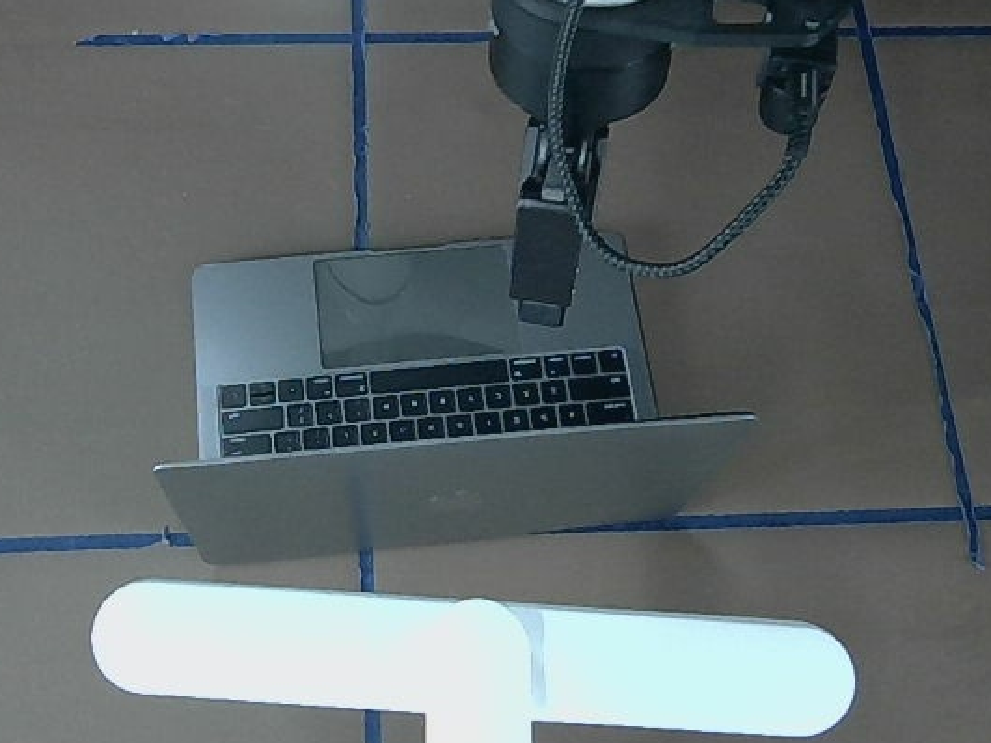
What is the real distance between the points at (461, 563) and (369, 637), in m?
0.368
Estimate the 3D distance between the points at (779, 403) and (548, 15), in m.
0.469
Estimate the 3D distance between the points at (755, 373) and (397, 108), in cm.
33.1
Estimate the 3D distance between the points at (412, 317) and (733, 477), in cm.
24.3
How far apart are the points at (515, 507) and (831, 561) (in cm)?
21.1
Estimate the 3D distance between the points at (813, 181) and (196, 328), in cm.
46.6
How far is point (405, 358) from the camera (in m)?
0.880
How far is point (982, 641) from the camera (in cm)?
82.2
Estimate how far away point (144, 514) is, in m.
0.836
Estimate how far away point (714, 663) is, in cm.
46.4
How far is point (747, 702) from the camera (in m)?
0.462
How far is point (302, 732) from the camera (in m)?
0.782
